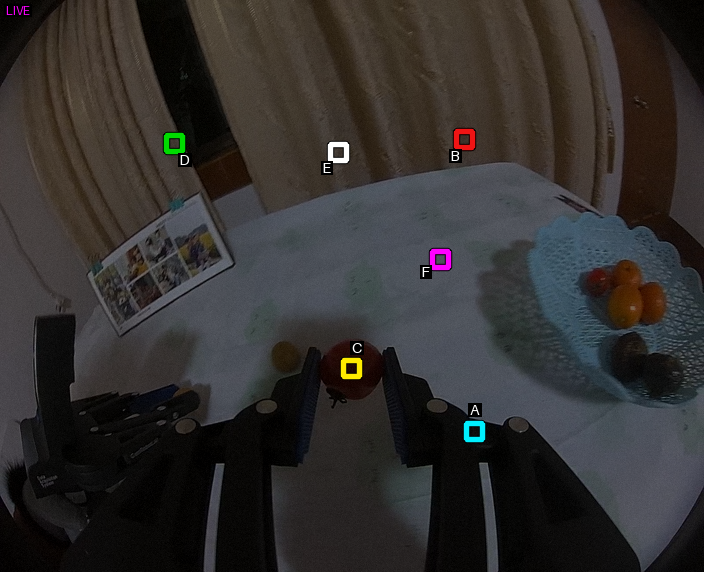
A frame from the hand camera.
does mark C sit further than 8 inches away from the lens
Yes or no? no
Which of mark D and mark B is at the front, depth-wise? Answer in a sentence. Of mark D and mark B, the lower depth value goes to mark D.
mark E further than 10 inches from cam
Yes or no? yes
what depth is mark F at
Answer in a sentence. The distance between the lens and mark F is 11.5 inches.
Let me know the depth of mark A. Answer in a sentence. Mark A lies at roughly 2.6 inches from the camera.
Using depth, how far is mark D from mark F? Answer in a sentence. The 3D distance between mark D and mark F comes to 28.3 inches.
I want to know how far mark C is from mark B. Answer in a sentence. The vector from mark C to mark B has a length of 31.5 inches.
